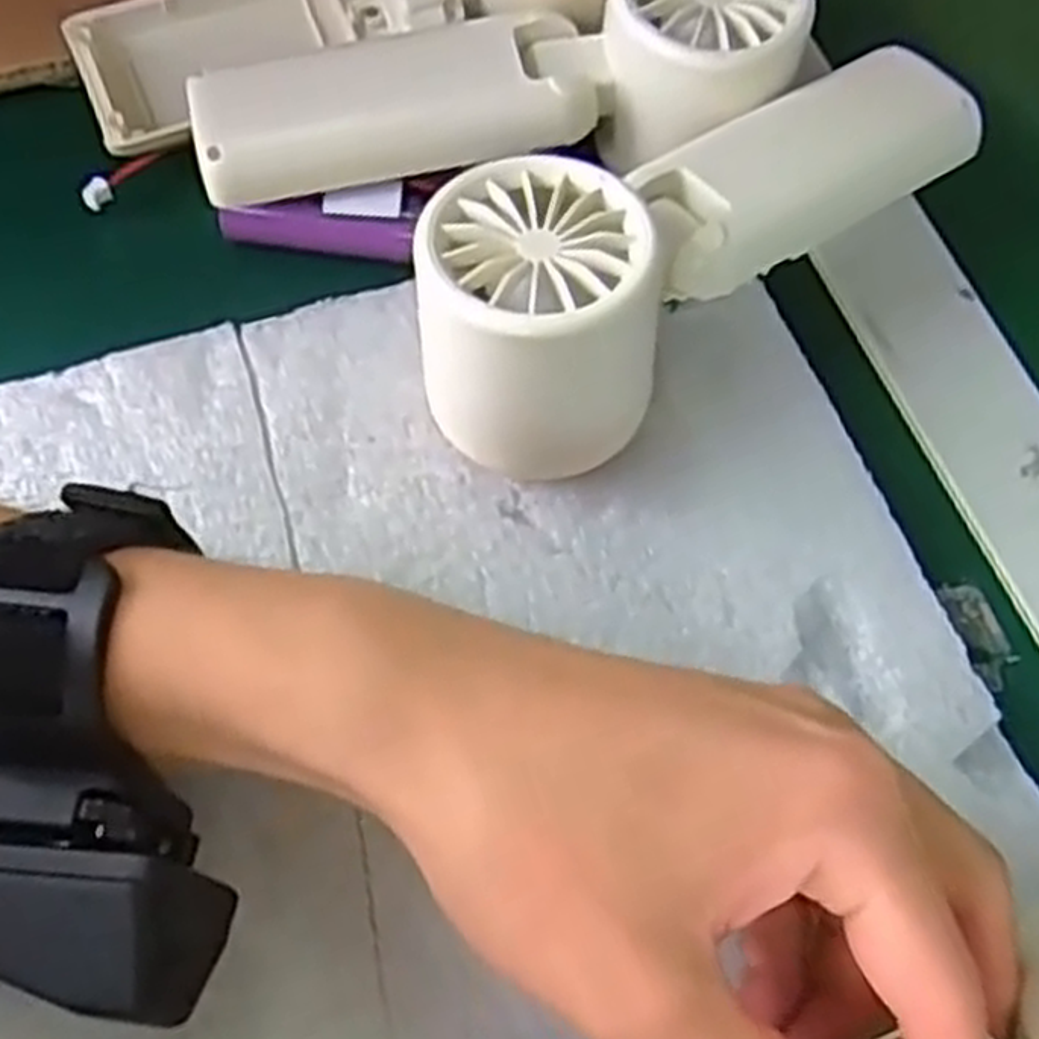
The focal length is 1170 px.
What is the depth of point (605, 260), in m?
0.267
